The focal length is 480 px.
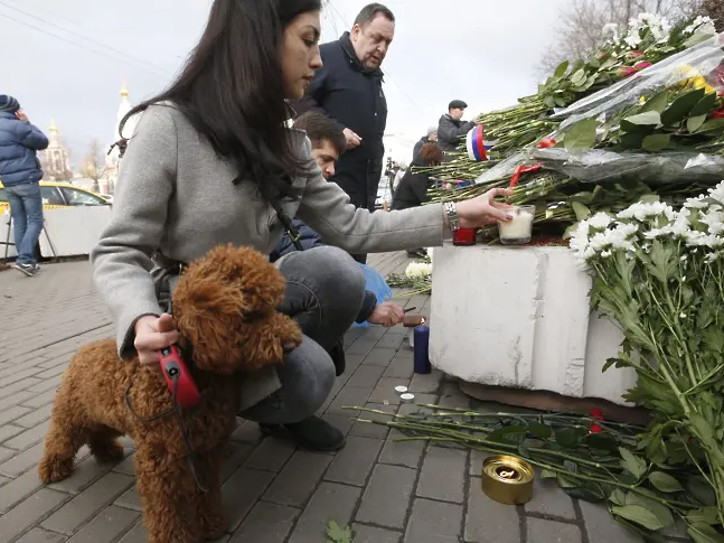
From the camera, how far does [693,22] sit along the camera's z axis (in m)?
3.01

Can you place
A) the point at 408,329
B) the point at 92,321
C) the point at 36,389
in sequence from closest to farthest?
the point at 36,389
the point at 408,329
the point at 92,321

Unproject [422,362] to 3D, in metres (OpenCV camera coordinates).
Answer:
(0.37, 0.56, 2.98)

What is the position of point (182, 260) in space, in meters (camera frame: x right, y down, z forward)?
(-0.65, -0.04, 1.69)

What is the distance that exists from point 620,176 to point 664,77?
62 centimetres

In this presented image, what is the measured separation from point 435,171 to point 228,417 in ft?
8.03

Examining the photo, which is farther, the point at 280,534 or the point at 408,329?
the point at 408,329

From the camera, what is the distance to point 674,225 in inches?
71.1

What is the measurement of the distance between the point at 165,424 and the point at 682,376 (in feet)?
5.47

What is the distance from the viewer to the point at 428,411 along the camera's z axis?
250cm

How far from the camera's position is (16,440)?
2.30m

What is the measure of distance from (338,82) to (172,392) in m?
3.19

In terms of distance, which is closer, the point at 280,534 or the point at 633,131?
the point at 280,534

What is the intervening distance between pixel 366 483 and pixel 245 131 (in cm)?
142

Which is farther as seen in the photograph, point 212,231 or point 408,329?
point 408,329

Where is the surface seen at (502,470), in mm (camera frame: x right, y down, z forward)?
(551, 782, 1885)

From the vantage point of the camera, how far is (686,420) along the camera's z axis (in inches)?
60.0

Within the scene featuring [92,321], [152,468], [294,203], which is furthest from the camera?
[92,321]

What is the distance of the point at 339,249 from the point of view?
6.83 feet

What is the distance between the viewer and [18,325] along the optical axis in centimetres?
452

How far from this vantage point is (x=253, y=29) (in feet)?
5.15

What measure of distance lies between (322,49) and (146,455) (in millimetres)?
3366

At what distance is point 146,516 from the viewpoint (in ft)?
4.78
